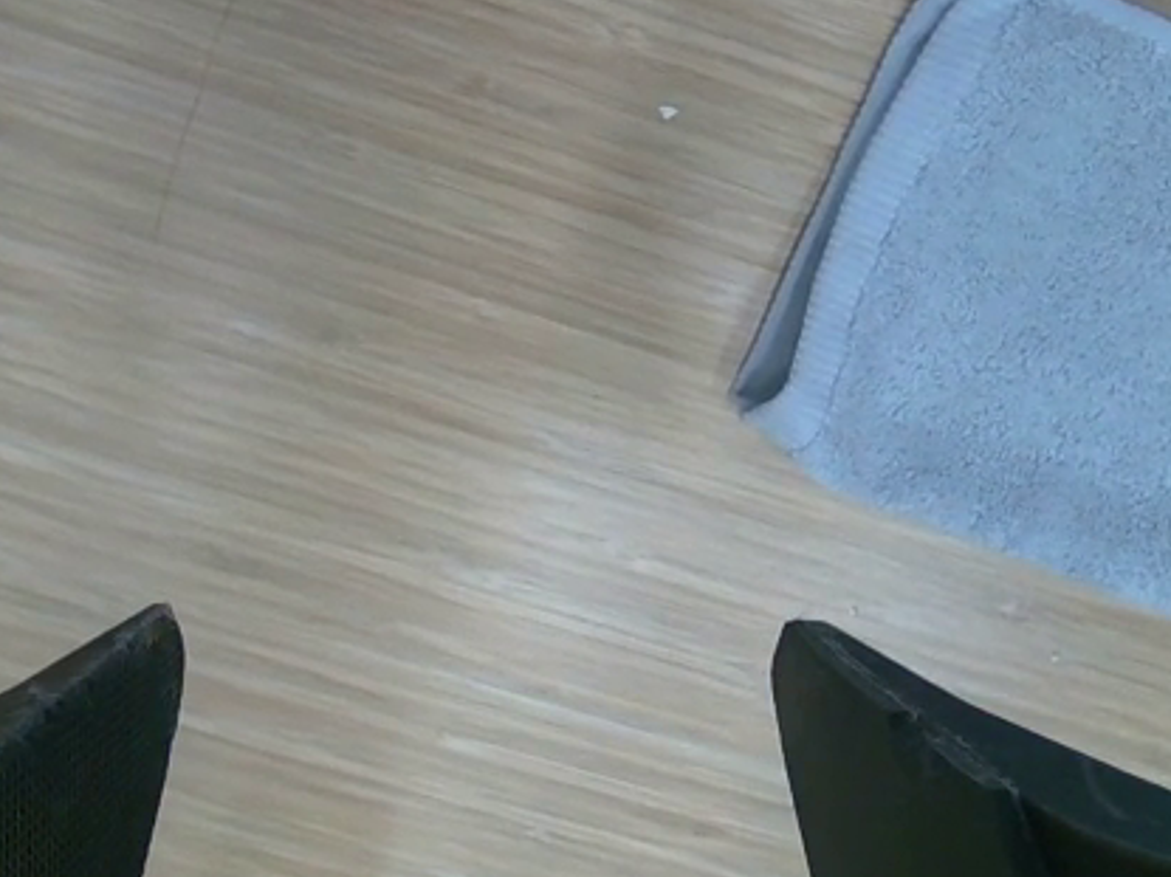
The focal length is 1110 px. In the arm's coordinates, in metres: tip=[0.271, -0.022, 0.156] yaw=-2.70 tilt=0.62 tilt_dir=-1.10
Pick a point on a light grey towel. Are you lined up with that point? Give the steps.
Light grey towel: pixel (1090, 320)
Where the gripper would land if lowered straight down: (504, 424)
Gap right in the picture ~ 0.147 m
Gap up in the picture ~ 0.029 m
Picture right, in the arm's axes = (cos(yaw), sin(yaw)) = (cos(-2.70), sin(-2.70)) = (-0.904, -0.427)
Picture up, in the arm's axes = (-sin(yaw), cos(yaw)) = (0.427, -0.904)
Move = gap right * picture right + gap up * picture up = 0.147 * (-0.904, -0.427) + 0.029 * (0.427, -0.904) = (-0.121, -0.089) m
Target = tip + move = (0.271, -0.022) + (-0.121, -0.089) = (0.150, -0.111) m
Distance to move = sqrt((-0.121)**2 + (-0.089)**2) = 0.150 m
Lined up (within 0.02 m)? 0.150 >= 0.02, so no
